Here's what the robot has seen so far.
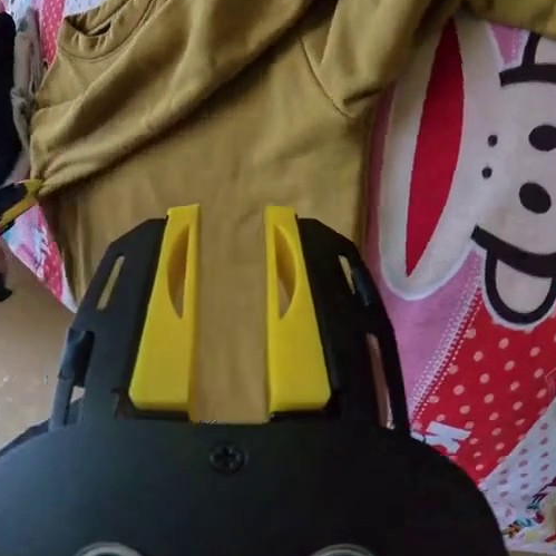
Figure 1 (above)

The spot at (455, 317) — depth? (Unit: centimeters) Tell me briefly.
Estimated at 21.7 cm.
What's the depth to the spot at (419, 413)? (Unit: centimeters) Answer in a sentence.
That's 24.9 cm.
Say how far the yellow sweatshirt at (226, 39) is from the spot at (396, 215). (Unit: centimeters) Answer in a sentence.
They're about 18.6 cm apart.
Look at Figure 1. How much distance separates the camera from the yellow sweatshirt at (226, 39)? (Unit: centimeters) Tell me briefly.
18.8 cm from the camera.
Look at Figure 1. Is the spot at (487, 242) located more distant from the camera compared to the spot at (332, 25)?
Yes
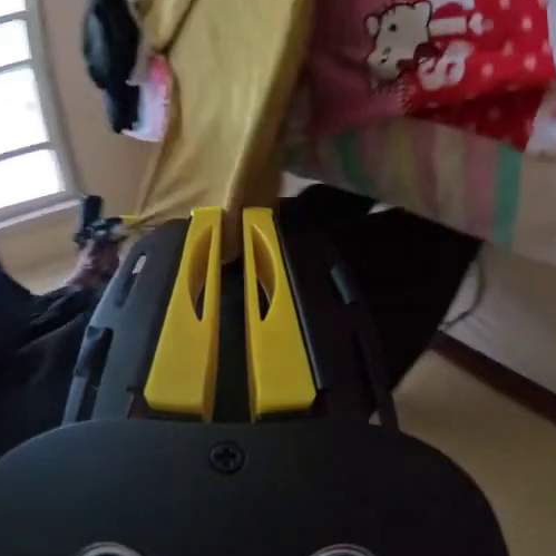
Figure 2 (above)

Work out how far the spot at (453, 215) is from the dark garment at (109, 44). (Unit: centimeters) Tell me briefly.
Around 81.8 cm, point to point.
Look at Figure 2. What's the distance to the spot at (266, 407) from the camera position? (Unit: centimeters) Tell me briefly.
6.5 cm from the camera.
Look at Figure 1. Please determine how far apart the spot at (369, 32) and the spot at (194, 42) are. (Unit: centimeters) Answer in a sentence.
They're about 13.8 cm apart.
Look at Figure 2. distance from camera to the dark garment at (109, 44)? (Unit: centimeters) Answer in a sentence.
It's about 53.8 cm away.
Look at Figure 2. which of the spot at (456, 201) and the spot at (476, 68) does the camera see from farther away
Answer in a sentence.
I'd go with the spot at (456, 201).
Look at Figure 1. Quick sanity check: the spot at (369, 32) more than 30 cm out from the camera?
No
